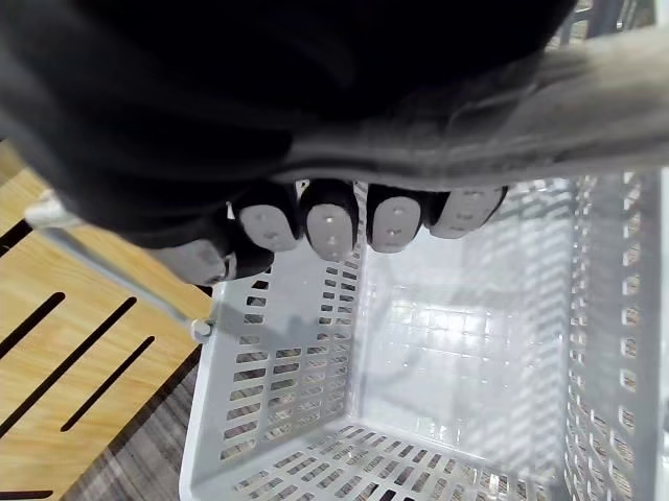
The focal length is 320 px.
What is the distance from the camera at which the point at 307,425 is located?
0.975 ft

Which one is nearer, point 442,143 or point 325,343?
point 442,143

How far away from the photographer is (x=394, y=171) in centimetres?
6.1

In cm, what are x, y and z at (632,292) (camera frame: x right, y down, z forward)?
(13.6, 1.3, 13.9)

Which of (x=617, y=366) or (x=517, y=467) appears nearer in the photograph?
(x=617, y=366)

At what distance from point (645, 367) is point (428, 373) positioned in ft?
0.705

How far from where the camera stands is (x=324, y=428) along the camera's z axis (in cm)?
31.1

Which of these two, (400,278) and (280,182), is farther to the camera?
(400,278)

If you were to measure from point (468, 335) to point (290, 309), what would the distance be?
0.180 meters

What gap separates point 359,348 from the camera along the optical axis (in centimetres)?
35.9

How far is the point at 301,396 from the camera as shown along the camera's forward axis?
290mm

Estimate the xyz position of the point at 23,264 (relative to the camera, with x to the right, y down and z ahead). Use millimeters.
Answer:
(-464, 3, 480)

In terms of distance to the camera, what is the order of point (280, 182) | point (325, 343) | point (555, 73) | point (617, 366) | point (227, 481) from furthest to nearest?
point (325, 343) > point (227, 481) > point (617, 366) > point (280, 182) > point (555, 73)

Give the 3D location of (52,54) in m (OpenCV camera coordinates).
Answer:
(-0.035, -0.027, 0.040)

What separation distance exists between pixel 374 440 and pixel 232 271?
280mm

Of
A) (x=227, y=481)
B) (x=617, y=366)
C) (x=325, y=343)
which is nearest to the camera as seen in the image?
(x=617, y=366)

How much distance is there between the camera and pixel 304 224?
0.091 meters

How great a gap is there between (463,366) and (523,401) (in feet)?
0.180

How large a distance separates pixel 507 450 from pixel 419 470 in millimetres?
85

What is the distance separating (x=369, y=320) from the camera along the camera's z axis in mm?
359

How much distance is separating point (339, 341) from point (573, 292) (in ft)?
0.713

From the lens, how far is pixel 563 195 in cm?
28.8

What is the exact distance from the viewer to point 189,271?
9.2cm
